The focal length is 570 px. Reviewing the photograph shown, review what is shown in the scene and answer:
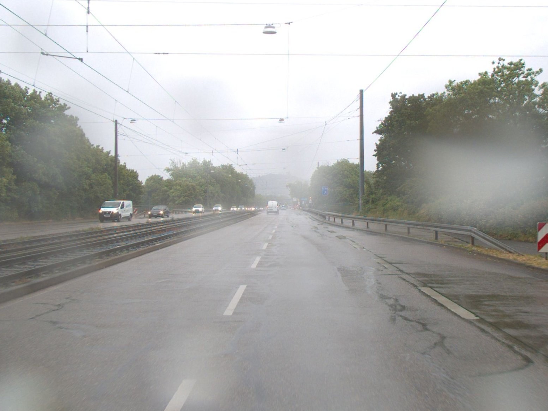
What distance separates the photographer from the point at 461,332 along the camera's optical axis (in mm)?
7101

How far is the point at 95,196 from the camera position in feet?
211

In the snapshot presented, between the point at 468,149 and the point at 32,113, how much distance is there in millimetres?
41103

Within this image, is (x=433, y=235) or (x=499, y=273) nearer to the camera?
(x=499, y=273)

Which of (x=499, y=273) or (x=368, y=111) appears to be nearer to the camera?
(x=499, y=273)

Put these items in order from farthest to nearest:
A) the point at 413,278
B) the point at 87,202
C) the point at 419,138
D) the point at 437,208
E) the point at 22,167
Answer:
1. the point at 87,202
2. the point at 22,167
3. the point at 419,138
4. the point at 437,208
5. the point at 413,278

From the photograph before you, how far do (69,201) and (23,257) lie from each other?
46529 mm

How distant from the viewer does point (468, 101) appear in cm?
3299

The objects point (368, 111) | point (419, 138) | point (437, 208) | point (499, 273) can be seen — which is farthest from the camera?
point (368, 111)

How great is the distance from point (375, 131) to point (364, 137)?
398 inches

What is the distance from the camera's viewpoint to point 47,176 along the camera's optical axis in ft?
177

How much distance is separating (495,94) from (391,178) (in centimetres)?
1612

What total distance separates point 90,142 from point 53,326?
7333cm

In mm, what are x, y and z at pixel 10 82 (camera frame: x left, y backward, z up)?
(24202, -53906, 10765)

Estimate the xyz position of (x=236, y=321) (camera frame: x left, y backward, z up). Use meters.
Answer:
(0.49, -7.64, -1.47)

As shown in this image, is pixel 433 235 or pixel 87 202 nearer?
pixel 433 235

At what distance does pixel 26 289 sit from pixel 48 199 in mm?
48779

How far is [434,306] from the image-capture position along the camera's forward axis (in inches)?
351

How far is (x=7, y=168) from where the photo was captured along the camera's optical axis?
166 feet

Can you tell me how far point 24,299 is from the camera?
928 cm

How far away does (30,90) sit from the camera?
195 ft

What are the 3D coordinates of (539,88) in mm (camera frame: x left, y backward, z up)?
(-17145, -35971, 7188)

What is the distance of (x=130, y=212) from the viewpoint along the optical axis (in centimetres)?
5765
